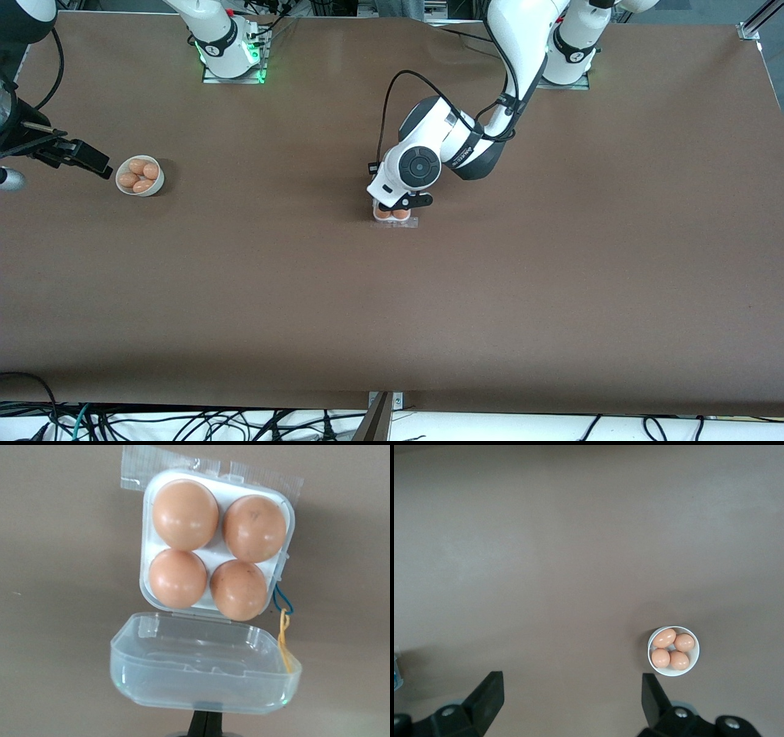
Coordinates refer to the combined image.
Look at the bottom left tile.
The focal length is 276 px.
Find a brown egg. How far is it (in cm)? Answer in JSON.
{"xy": [185, 513], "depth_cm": 15.8}
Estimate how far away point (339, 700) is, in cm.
35.9
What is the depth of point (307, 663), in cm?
31.4
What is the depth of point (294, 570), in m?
0.244
